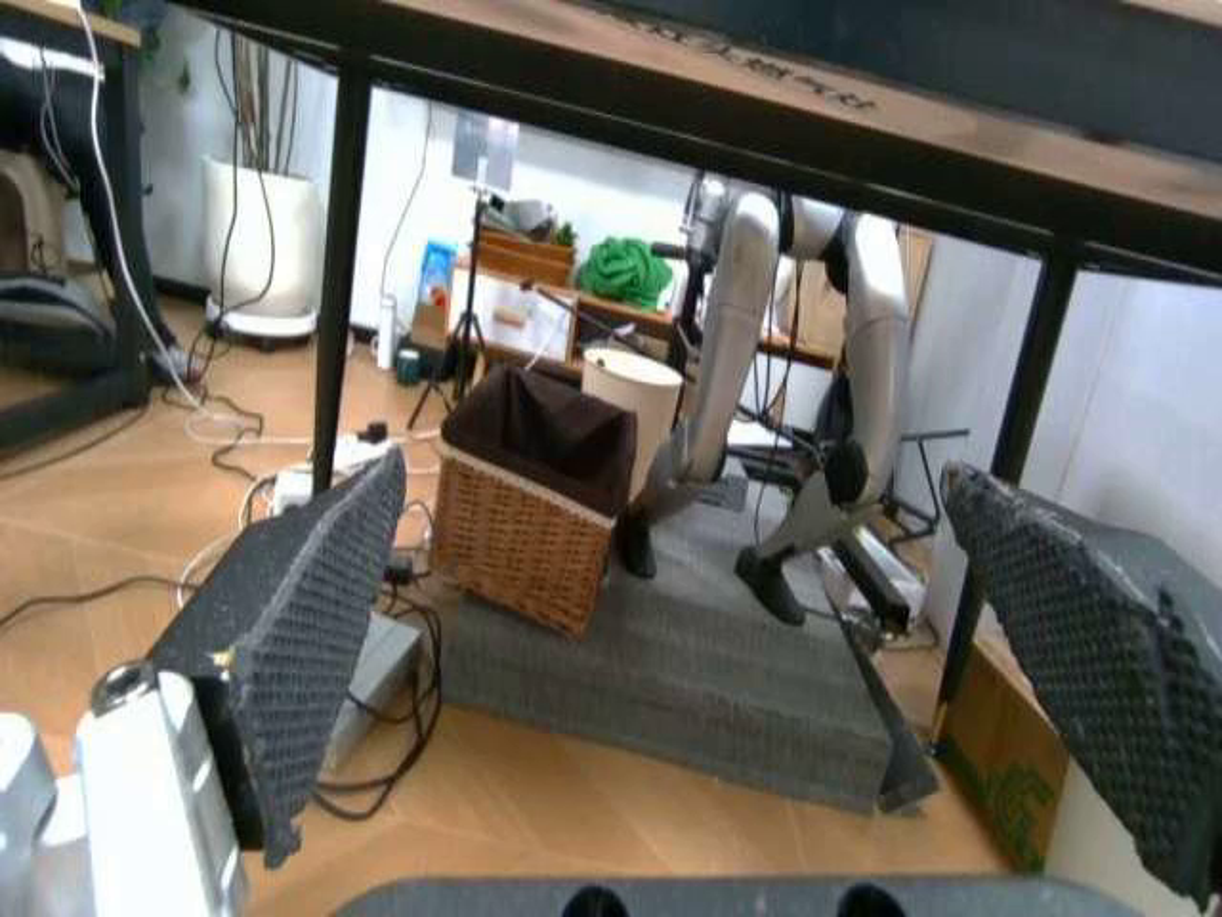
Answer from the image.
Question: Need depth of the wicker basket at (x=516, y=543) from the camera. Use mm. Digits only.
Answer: 1055

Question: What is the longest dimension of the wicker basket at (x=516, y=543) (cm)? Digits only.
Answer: 29.2

